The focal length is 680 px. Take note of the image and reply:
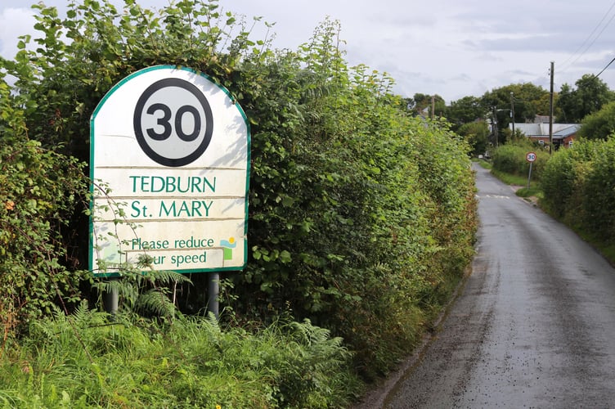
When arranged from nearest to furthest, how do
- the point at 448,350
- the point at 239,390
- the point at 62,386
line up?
the point at 62,386 → the point at 239,390 → the point at 448,350

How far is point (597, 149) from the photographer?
28641 millimetres

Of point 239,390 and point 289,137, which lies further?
point 289,137

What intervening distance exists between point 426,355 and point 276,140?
4.30 metres

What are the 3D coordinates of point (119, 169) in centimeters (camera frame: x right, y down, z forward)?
(-155, -29, 565)

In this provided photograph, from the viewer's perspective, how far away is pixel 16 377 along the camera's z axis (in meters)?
4.19

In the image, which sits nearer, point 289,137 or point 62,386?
point 62,386

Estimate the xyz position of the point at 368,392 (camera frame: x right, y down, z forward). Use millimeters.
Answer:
(660, 2035, 7418)

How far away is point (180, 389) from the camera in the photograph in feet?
15.7

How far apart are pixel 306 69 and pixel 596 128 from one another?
60414 mm

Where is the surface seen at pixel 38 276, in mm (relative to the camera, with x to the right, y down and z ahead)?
(-1966, 528, 4992)

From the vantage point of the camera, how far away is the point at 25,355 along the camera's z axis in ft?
15.0

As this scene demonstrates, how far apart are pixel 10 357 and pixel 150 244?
1581 millimetres

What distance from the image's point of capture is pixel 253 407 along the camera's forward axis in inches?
203

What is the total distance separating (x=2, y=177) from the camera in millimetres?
4465

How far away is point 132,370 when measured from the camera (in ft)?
15.6

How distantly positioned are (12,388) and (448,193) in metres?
12.5

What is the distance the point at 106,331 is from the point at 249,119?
7.72 feet

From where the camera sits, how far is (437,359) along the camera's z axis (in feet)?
29.9

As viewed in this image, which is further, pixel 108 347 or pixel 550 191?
pixel 550 191

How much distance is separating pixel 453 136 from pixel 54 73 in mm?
14941

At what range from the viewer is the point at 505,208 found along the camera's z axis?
3772 centimetres

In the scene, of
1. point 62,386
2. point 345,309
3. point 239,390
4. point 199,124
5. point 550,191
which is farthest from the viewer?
point 550,191
